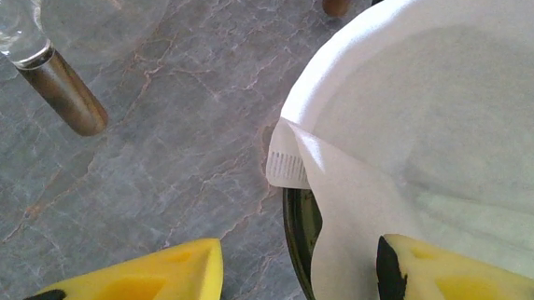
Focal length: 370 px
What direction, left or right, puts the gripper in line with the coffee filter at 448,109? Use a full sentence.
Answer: To center on the coffee filter at 448,109, the arm must translate right.
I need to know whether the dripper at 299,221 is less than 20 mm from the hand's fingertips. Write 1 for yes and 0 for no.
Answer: 1
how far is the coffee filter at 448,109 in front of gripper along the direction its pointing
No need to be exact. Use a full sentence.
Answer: Looking down the gripper's axis, the fingertips are behind the coffee filter at 448,109 by 0.04 m.
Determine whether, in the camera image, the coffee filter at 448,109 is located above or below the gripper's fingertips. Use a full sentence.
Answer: The coffee filter at 448,109 appears above the gripper's fingertips in the camera image.
